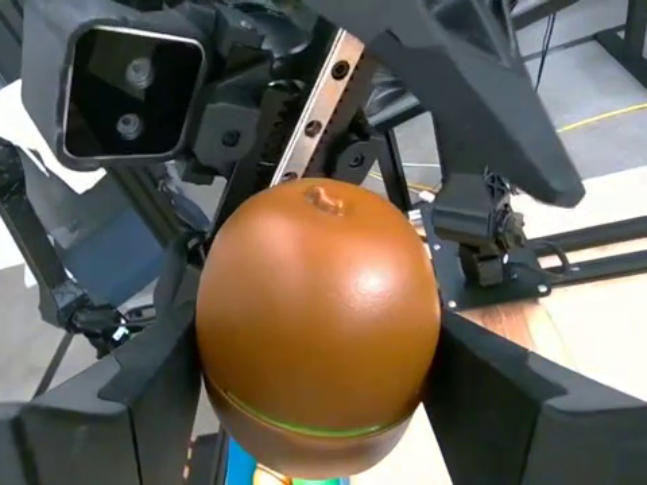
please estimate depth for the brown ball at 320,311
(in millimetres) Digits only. 72
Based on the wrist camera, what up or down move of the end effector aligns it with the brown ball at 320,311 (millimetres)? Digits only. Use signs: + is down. -20
